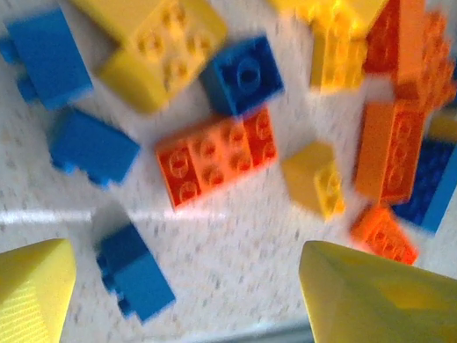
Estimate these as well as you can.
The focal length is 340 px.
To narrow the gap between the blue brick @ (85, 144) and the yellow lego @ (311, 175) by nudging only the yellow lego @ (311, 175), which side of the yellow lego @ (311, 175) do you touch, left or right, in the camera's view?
right
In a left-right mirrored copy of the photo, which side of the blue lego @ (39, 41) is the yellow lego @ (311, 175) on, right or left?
left
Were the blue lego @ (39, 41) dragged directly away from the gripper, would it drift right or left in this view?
left
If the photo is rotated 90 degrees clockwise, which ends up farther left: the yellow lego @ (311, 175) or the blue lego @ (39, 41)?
the yellow lego
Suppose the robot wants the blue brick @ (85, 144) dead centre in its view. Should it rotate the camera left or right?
left
